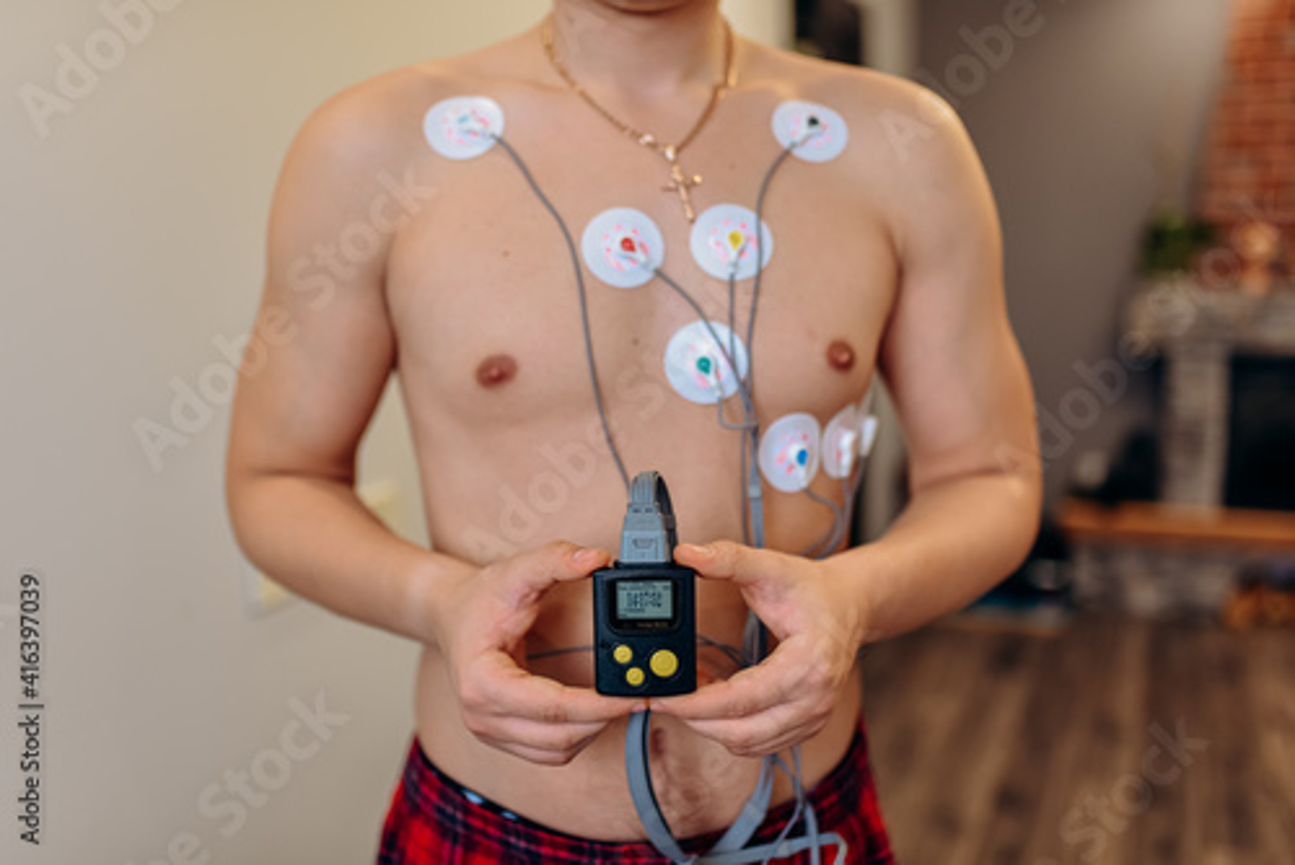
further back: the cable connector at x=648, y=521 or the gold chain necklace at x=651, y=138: The gold chain necklace.
